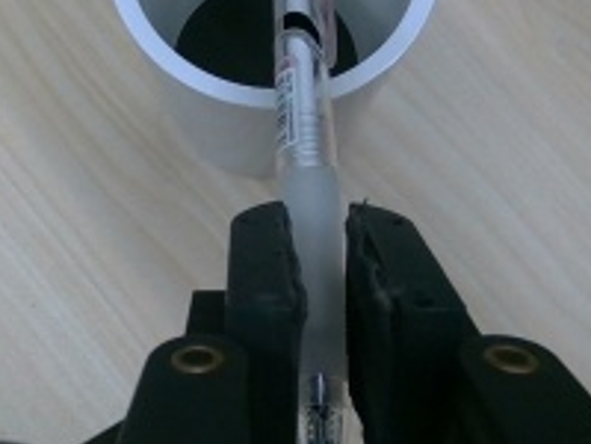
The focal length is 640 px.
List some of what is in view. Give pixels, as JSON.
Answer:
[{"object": "clear pen", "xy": [302, 81]}]

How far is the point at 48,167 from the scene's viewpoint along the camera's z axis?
0.245 metres

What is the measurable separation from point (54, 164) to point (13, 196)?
2.0 cm

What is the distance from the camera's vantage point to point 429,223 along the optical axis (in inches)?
9.97

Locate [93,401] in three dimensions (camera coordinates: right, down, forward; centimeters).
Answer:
(-7.6, 6.7, 23.6)

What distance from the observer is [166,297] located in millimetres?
242

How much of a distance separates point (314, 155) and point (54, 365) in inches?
6.63

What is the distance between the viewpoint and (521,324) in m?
0.251

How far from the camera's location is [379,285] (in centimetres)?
8.4

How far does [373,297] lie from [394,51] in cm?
9.4

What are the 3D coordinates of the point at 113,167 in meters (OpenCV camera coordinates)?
(-0.071, -0.021, 0.247)

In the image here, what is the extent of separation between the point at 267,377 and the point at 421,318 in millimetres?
20

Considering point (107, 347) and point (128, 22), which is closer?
point (128, 22)

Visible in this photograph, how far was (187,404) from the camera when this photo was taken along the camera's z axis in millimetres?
65

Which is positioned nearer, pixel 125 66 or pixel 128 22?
pixel 128 22

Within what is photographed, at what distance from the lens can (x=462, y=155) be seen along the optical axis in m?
0.258

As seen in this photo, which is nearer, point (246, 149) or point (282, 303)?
point (282, 303)

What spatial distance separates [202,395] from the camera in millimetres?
66
